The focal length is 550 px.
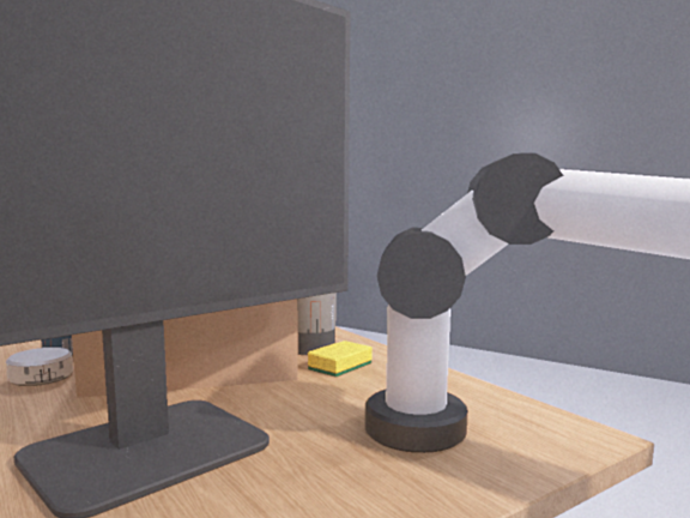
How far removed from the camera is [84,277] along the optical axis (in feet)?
1.689

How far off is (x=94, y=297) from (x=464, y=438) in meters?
0.413

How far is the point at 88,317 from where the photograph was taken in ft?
1.705

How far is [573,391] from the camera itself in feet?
8.041

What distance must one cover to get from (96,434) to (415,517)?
362 mm

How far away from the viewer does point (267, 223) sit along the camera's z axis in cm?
65.5

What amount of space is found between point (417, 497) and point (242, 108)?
17.47 inches

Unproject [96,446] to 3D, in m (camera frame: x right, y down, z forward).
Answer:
(-0.260, 0.196, 0.567)

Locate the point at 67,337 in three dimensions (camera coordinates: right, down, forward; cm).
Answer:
(-46.1, 13.1, 91.2)

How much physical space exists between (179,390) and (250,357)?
10.8cm

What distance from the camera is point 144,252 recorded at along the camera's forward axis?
1.814 feet

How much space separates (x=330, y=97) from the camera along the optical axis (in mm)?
706

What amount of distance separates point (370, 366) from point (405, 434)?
303mm

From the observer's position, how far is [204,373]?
2.528 feet

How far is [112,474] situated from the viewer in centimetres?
51.0

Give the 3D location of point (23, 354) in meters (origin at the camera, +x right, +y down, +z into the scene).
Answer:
(-0.475, 0.141, 0.810)

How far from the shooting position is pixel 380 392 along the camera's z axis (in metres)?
0.659

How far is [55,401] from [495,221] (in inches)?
23.76
